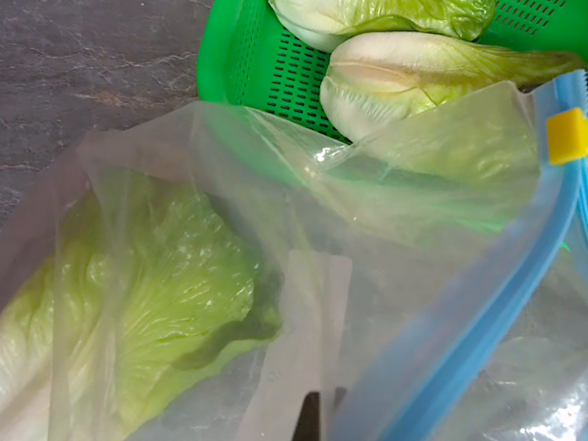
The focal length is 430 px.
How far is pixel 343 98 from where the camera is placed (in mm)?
307

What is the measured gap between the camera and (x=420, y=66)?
296 mm

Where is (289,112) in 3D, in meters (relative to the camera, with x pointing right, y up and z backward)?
(-0.002, 0.086, -0.355)

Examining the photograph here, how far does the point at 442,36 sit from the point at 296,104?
129 millimetres

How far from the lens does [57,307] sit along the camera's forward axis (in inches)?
9.67

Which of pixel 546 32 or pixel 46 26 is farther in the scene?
pixel 546 32

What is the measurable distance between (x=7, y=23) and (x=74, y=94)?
7.2 cm

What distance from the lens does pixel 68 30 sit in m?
0.34

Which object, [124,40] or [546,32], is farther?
[546,32]

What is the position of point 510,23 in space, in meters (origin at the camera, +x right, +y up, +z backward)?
(0.224, 0.190, -0.409)

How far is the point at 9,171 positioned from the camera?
31.2 cm

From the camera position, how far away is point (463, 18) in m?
0.30

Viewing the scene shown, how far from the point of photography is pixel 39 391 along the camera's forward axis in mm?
241

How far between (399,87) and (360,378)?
9.63 inches

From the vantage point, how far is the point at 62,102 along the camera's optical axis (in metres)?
0.33

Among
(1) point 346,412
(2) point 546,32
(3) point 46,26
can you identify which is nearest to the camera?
(1) point 346,412

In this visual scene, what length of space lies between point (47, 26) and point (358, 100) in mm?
247

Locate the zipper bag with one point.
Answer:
(182, 161)
